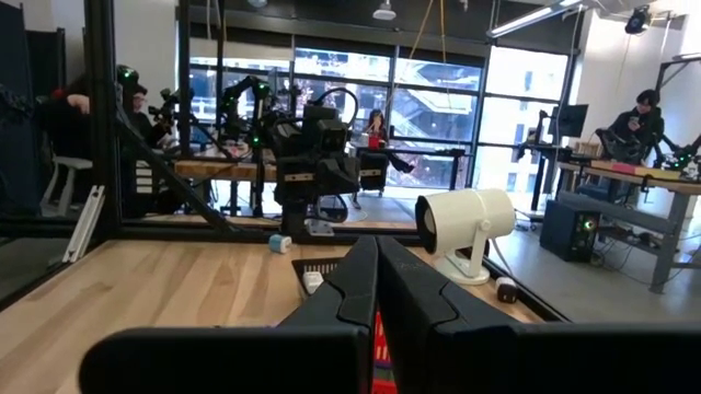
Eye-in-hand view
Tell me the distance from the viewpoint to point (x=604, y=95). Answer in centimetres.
420

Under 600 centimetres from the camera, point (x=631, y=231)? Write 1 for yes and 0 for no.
1

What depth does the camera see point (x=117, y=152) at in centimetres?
67

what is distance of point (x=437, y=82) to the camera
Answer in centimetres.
430

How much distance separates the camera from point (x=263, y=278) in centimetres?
59

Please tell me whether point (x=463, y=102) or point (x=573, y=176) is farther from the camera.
point (x=463, y=102)

